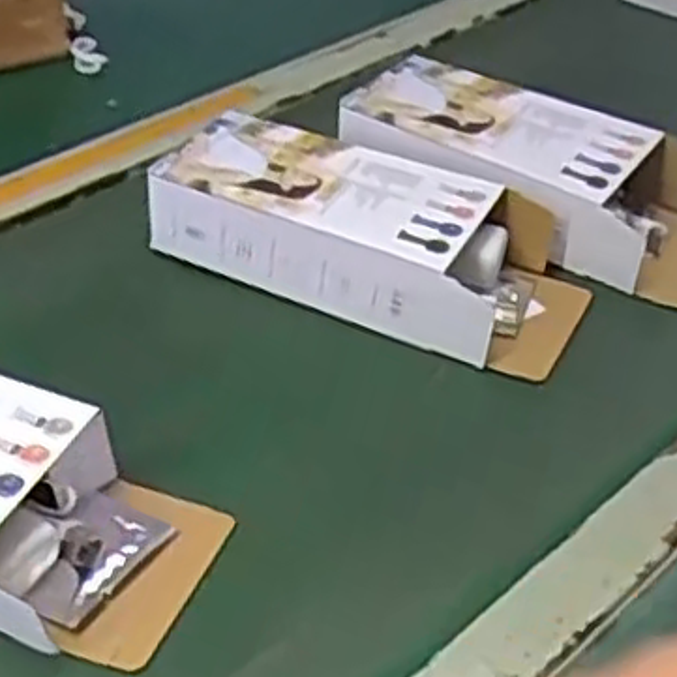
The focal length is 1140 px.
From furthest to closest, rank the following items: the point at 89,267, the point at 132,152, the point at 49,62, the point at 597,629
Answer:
1. the point at 49,62
2. the point at 132,152
3. the point at 89,267
4. the point at 597,629

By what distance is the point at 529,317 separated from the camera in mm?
655

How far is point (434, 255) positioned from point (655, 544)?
0.647 feet

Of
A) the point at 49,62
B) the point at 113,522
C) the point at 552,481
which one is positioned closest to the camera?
the point at 113,522

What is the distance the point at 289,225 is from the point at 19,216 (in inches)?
7.92

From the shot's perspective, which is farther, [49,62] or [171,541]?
[49,62]

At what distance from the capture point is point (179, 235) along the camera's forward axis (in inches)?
26.87

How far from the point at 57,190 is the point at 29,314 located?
0.404 ft

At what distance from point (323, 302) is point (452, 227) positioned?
86 mm

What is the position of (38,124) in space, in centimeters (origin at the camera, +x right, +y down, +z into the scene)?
(-23.3, -16.6, 90.4)

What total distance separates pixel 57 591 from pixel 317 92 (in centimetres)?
50.9

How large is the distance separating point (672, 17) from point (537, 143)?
0.370 metres

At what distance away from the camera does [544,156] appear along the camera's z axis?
69.4cm

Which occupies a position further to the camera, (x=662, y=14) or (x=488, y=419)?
(x=662, y=14)

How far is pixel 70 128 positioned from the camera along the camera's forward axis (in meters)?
0.920

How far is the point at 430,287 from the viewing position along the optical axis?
0.618m

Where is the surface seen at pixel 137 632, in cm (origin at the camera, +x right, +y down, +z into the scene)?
(-8.5, 12.5, 48.2)

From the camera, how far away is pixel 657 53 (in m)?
1.002

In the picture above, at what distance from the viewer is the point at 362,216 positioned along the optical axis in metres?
0.639

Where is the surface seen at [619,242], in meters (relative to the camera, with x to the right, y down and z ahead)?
(0.165, -0.056, 0.664)

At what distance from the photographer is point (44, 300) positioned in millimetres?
667

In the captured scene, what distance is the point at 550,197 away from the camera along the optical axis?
669 mm

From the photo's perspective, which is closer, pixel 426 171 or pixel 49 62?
pixel 426 171
